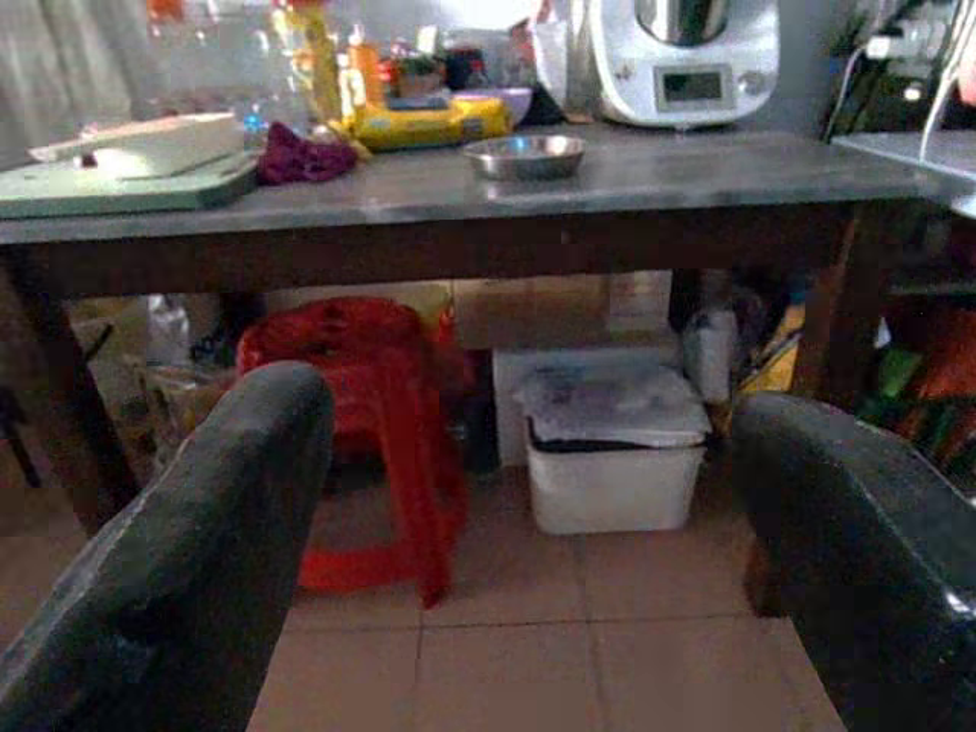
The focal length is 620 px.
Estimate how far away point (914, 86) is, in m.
0.96
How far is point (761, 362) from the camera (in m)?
1.09
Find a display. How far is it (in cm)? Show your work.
Position in the image: (694, 87)
Edges: (665, 87), (722, 87)
Size in pixels = 722 - 665 = 57 px
True size ~ 8.6 cm
Depth = focal length * true size / size in pixels = 620 * 8.6 / 57 = 93.5 cm
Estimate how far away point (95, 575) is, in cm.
5.7
